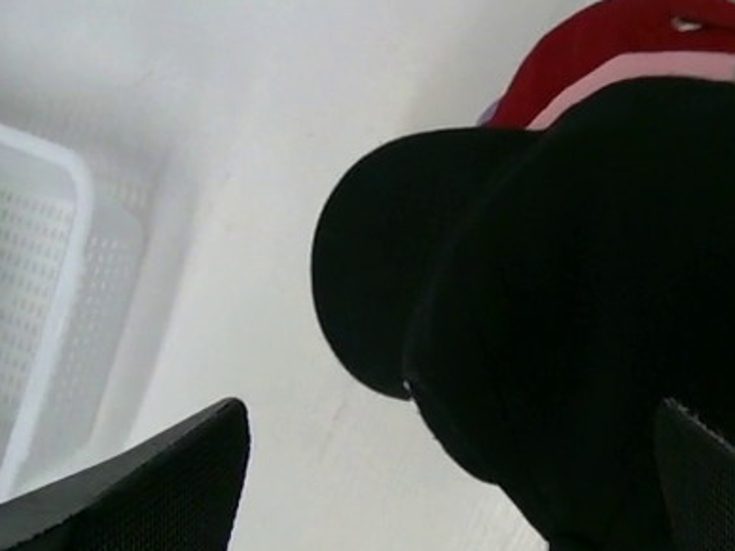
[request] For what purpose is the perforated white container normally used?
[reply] Holding and organising items
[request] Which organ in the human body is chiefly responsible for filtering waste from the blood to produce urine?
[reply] The kidneys filter waste from the blood to produce urine.
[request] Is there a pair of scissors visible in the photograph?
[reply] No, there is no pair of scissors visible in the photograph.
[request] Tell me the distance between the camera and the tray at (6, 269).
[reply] 0.663 meters.
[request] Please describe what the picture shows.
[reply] The picture shows a black cap in front of a red and pink item on a white surface, with a perforated white basket at the left and dark gripper fingers at the lower edges.
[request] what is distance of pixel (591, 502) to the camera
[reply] 0.202 meters.
